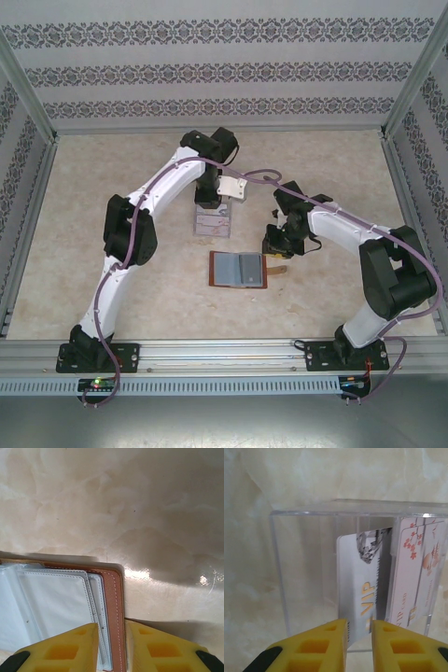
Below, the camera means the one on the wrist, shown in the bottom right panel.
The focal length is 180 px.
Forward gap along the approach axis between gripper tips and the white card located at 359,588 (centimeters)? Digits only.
3.5
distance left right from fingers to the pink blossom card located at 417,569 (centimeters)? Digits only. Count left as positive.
-4.2
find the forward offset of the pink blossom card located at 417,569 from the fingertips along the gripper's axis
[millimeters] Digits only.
48
